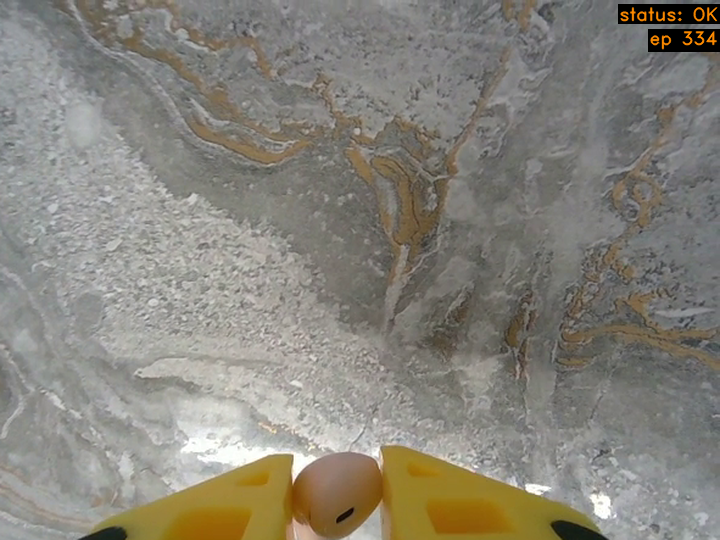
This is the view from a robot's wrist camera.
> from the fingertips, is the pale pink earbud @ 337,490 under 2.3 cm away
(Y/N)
Y
